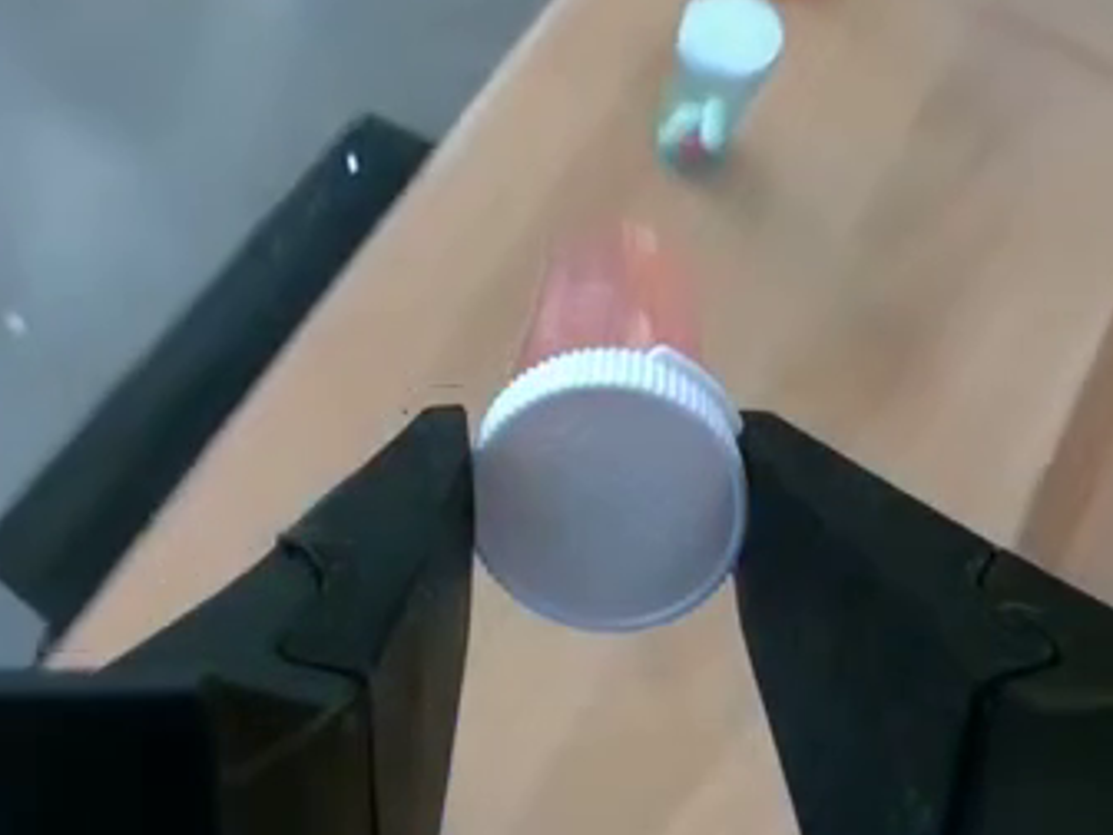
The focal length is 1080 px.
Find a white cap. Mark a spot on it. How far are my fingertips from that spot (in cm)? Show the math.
Where the fingertips would meet: at (619, 465), depth ~ 11.0 cm
White cap: at (614, 488), depth ~ 9.5 cm
Ahead = object depth - fingertip depth = 9.5 - 11.0 = -1.5 cm
Right of the fingertips ~ -0.2 cm
Down from the fingertips ~ -0.1 cm
Straight-line distance = sqrt(ahead**2 + right**2 + down**2) = sqrt((-1.5)**2 + (-0.2)**2 + (-0.1)**2) = 1.5 cm
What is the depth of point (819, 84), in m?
0.344
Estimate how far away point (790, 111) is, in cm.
34.0
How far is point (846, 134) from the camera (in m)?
0.338
